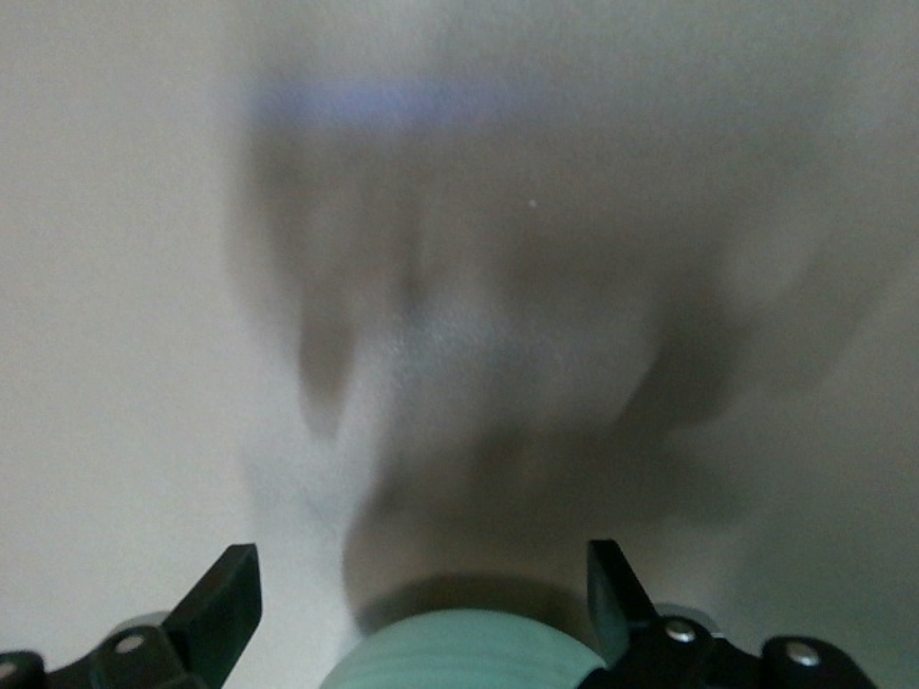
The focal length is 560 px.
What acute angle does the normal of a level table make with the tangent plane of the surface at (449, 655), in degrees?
Approximately 17 deg.
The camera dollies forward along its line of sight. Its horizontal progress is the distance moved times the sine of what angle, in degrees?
Approximately 31 deg.
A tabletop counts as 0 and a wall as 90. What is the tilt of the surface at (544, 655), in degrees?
Approximately 68 deg.
